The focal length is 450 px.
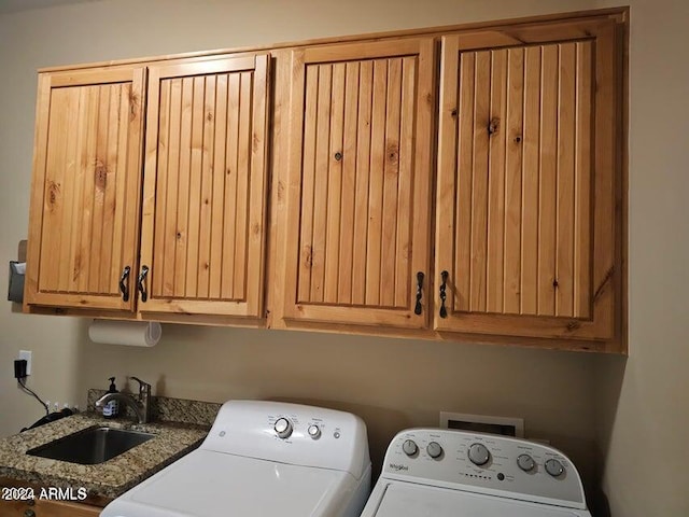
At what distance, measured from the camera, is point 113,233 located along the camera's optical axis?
5.36 feet

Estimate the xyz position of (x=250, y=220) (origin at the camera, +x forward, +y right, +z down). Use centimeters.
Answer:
(150, -32, -13)

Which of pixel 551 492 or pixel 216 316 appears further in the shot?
pixel 216 316

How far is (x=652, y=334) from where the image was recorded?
105 cm

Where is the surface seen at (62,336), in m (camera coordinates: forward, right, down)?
(2.17, -1.37, 0.38)

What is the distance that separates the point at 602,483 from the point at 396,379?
2.41ft

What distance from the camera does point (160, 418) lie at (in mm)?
1979

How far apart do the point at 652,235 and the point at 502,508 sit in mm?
833

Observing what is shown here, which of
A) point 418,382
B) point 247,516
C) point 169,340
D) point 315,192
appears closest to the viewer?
point 247,516

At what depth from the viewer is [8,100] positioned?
7.51 feet

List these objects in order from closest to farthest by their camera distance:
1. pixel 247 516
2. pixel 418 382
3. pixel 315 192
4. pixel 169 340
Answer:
pixel 247 516 < pixel 315 192 < pixel 418 382 < pixel 169 340

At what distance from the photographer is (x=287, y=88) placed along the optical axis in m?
1.50

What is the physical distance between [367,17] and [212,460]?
1770 millimetres

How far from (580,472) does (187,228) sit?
1604 mm

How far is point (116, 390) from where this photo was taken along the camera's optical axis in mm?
2057

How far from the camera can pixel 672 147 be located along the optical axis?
0.97 metres

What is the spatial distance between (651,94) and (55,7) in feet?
8.66

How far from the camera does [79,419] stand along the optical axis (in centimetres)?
195

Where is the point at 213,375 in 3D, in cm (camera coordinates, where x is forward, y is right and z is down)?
(194, -57, 51)

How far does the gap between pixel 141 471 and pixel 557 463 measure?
1.28m

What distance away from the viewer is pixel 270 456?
1.53m

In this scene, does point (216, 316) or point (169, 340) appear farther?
point (169, 340)

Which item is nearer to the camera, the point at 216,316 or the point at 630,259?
the point at 630,259
